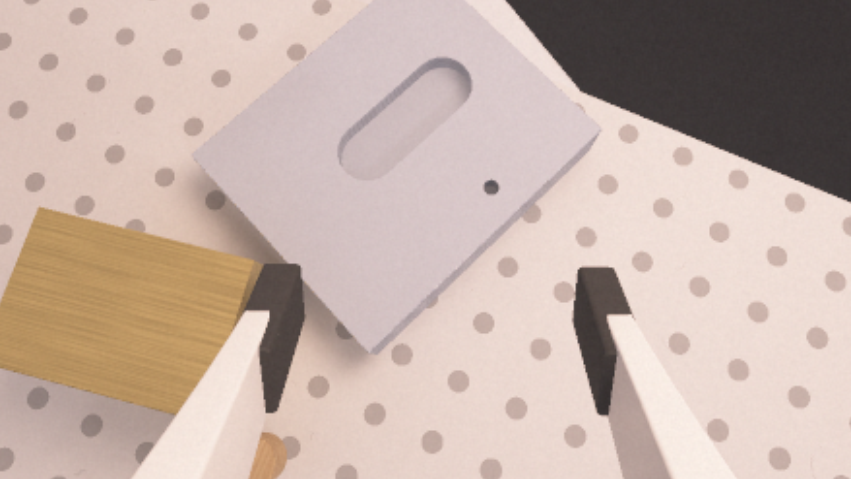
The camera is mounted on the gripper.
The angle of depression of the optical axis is 80°.
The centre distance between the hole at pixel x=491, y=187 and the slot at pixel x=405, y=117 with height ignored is 57 mm.
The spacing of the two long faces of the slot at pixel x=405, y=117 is 31 mm.
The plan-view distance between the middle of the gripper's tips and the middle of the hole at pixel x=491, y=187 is 73 mm.
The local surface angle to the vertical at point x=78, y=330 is 90°.
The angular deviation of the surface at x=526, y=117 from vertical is 90°.
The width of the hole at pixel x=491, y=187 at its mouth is 8 mm.
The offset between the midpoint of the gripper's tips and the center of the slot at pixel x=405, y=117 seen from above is 109 mm.
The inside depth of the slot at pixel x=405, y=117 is 14 mm.
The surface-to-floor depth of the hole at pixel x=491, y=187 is 12 mm.
